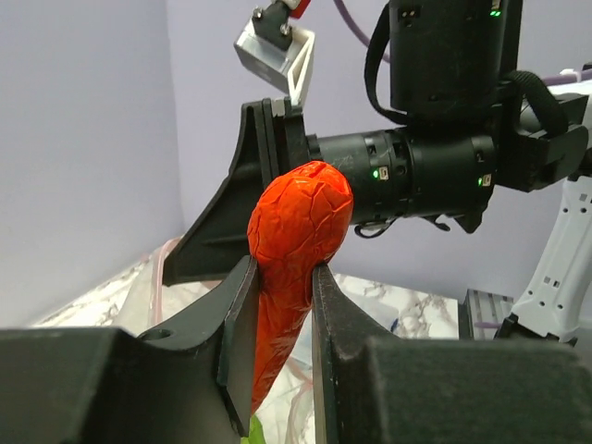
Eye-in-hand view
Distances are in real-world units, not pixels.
**Question:** What's the straight distance from the spot at (139, 143) over to the spot at (334, 76)? Reply in plain English.
**Answer:** It's about 18 inches.

**Question:** Checking: how far is the spot at (384, 71) from the spot at (544, 65)? Reply in plain English.
**Answer:** I get 11 inches.

**Question:** Checking: how far is the spot at (444, 290) from my camera right now? Reply in plain English.
**Answer:** 32 inches.

**Question:** Camera-to-spot at (139, 143) range? Reply in plain English.
**Answer:** It's about 32 inches away.

**Question:** How far back from the lens is the spot at (227, 269)? Reply in plain English.
**Answer:** I'd say 9 inches.

**Question:** is the spot at (334, 76) further away than 20 inches from cam
True or false?
**Answer:** True

**Question:** I need to know which is nearer the camera, the spot at (156, 423) or the spot at (384, 71). Reply in plain English.
**Answer:** Closer: the spot at (156, 423)

**Question:** the depth at the spot at (544, 65)? Reply in plain English.
**Answer:** 24 inches or so.

